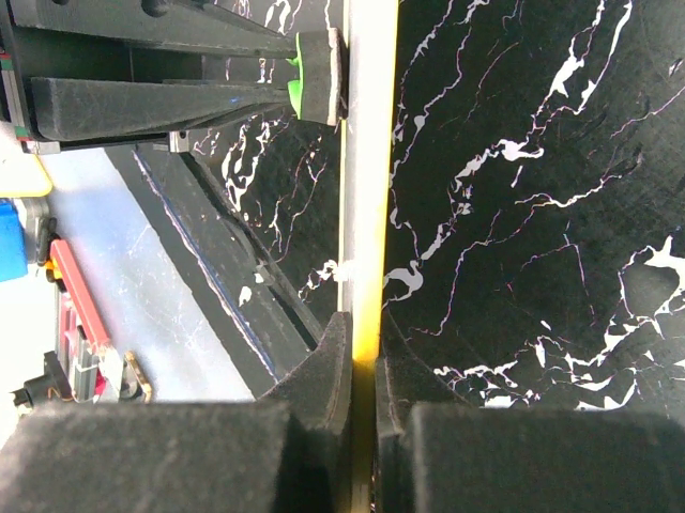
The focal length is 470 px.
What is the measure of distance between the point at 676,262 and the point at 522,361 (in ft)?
0.29

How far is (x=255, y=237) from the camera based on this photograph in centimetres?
40.2

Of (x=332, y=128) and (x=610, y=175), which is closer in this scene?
(x=610, y=175)

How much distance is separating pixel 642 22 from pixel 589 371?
150mm

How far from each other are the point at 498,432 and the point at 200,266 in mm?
478

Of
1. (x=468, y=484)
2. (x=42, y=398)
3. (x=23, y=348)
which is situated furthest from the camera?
(x=23, y=348)

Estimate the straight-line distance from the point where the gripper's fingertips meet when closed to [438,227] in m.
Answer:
0.12

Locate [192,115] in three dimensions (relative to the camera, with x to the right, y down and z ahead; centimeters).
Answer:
(-6.4, -6.0, 20.3)

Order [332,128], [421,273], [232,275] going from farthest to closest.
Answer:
1. [232,275]
2. [332,128]
3. [421,273]

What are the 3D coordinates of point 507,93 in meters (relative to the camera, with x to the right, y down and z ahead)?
(0.077, -0.076, 0.211)

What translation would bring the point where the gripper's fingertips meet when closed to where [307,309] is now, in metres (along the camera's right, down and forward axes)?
(-0.028, 0.023, 0.218)

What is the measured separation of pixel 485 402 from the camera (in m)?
0.26

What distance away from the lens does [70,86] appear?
17.1 cm

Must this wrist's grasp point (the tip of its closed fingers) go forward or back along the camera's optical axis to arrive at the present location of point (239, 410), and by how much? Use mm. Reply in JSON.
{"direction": "back", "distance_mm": 114}

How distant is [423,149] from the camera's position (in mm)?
253

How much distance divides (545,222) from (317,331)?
8.13 inches

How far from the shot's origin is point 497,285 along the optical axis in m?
0.24

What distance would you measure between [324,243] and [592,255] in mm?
182

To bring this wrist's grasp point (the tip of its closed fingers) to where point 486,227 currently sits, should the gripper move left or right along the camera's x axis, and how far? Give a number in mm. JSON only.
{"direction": "right", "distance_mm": 73}

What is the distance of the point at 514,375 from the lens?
0.24m

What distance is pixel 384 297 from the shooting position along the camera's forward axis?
0.30 m

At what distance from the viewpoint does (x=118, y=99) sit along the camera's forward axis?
18.5cm

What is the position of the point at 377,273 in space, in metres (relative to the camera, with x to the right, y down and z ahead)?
(0.008, 0.004, 0.107)

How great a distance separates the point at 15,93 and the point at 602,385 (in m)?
0.27

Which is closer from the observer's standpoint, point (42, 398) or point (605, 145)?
point (605, 145)

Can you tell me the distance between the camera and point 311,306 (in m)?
0.36
